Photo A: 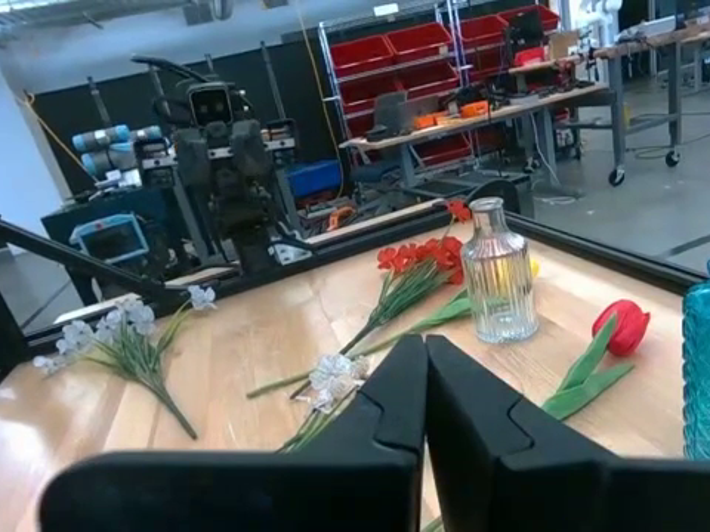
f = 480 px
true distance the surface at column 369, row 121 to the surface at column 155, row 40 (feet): 6.7
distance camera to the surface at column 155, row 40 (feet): 14.4
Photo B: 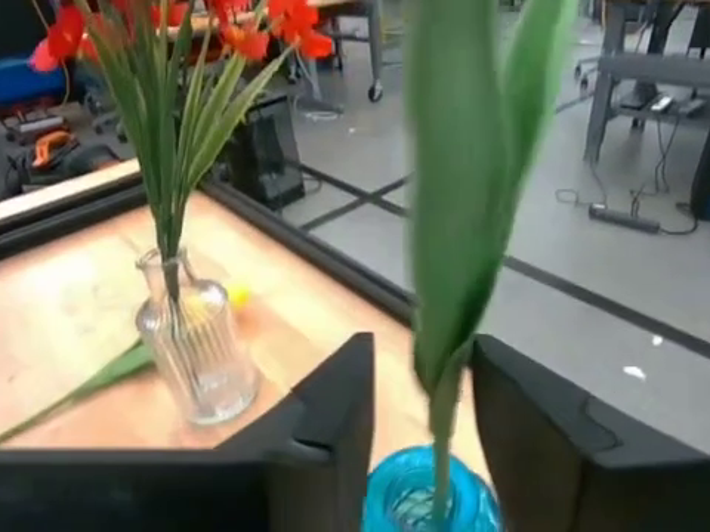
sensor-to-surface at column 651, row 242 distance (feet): 6.1
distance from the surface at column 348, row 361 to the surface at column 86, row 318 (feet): 1.5
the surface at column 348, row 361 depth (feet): 0.3
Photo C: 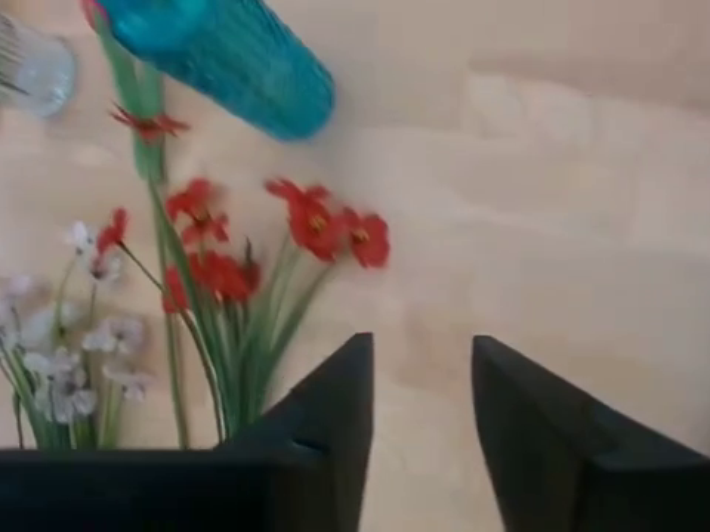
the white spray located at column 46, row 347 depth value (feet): 1.1
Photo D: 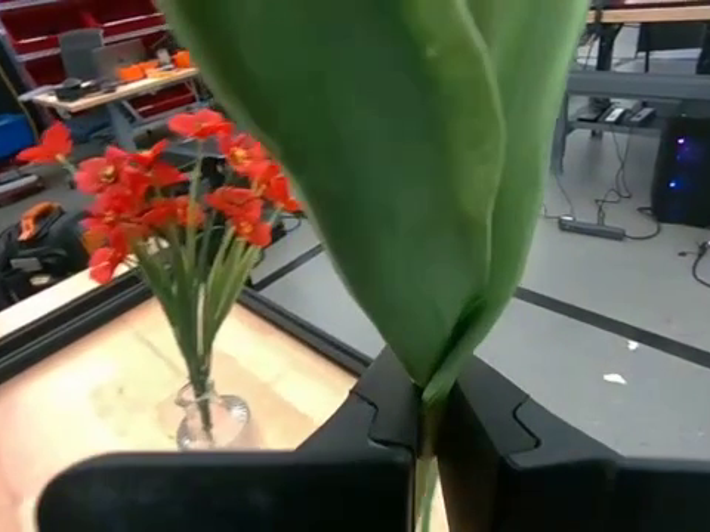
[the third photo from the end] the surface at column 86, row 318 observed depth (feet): 1.5
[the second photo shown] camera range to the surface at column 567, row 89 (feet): 11.4
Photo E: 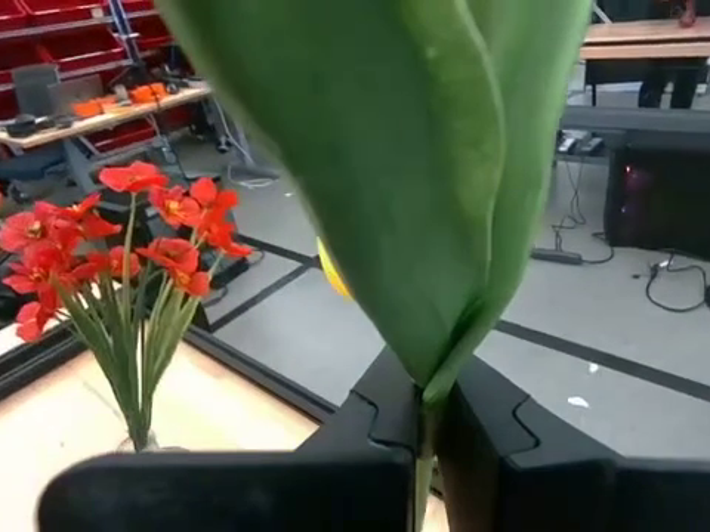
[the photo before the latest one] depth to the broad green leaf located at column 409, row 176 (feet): 0.2
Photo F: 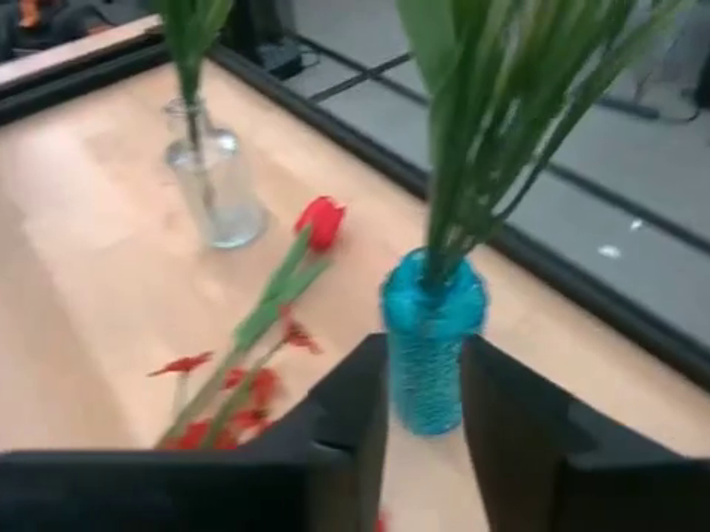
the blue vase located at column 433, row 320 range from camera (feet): 0.7
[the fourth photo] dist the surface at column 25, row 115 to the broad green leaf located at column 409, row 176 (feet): 14.7
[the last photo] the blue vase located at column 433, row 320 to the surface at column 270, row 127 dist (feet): 1.4
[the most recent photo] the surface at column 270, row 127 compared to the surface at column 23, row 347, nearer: surface at column 23, row 347
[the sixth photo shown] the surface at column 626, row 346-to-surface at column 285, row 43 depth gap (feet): 6.5
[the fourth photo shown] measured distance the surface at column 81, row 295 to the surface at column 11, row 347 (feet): 0.4
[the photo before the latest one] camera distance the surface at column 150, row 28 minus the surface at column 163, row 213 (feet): 12.4
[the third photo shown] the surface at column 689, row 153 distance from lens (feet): 0.7
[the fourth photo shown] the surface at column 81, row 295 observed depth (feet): 2.3
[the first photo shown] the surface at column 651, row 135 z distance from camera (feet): 13.6
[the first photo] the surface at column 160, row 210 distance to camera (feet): 8.8
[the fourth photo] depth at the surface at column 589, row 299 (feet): 5.8
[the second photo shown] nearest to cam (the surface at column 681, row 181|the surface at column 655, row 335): surface at column 655, row 335
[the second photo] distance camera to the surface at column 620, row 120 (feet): 9.3
